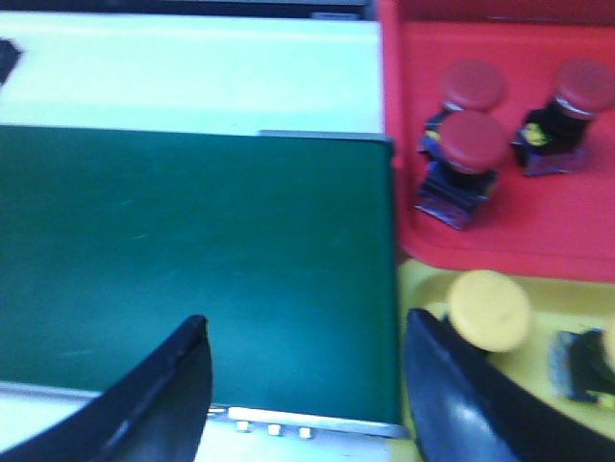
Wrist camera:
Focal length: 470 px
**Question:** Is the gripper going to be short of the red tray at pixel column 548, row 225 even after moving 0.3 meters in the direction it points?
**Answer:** no

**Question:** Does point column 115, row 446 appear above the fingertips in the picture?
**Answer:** no

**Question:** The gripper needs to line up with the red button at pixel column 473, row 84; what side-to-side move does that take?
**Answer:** right 0.095 meters

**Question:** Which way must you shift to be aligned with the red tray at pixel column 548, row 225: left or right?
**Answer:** right

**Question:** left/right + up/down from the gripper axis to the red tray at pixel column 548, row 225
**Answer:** right 0.159 meters, then down 0.045 meters

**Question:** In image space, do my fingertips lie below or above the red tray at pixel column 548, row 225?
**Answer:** below

